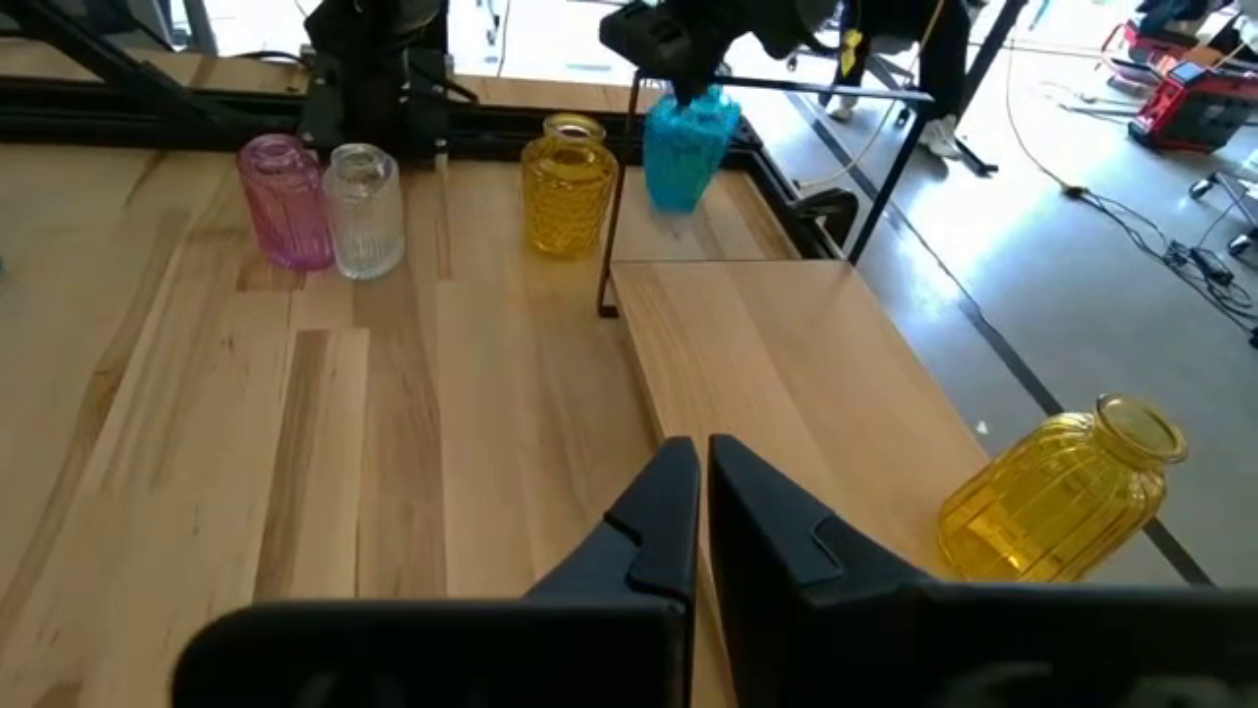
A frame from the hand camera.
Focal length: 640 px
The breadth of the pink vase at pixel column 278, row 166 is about 0.051 metres.
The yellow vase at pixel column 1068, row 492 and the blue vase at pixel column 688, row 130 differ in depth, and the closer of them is the yellow vase.
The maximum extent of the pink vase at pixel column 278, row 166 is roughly 0.092 metres.
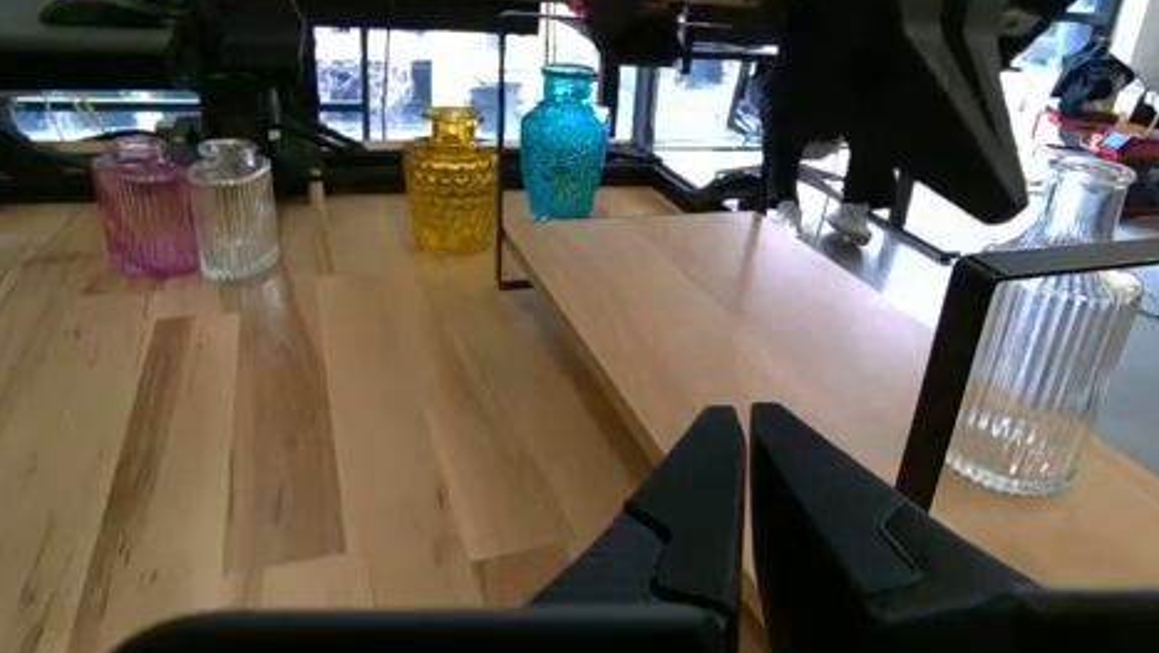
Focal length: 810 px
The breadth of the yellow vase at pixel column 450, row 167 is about 0.065 metres.
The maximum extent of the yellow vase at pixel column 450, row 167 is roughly 0.112 metres.
